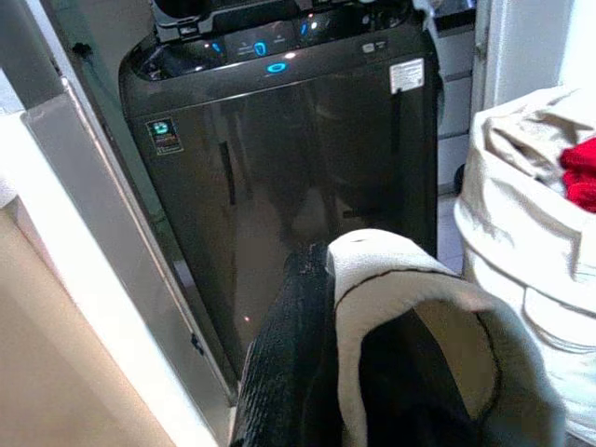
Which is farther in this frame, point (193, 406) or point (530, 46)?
point (193, 406)

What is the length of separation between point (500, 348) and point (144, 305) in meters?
0.63

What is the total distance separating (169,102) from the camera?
0.59m

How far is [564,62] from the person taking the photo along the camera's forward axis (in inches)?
18.66

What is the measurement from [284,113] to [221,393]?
638 millimetres

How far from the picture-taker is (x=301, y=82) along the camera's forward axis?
59.3 cm

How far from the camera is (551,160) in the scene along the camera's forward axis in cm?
38.1

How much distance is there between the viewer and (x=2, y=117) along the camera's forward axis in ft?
1.41

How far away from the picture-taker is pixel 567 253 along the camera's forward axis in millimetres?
318

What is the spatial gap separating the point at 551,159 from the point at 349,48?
342 millimetres

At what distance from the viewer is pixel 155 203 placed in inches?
27.97

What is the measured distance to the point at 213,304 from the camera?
0.81 metres

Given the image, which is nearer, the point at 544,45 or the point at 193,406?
the point at 544,45

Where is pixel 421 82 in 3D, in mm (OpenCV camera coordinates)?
(203, -239, 630)

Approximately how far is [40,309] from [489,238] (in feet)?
1.83

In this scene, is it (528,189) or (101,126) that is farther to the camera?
(101,126)

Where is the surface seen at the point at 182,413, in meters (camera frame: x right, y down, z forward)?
(-0.228, 0.365, 0.728)

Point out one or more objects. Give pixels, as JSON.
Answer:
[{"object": "cloth", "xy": [409, 308]}]
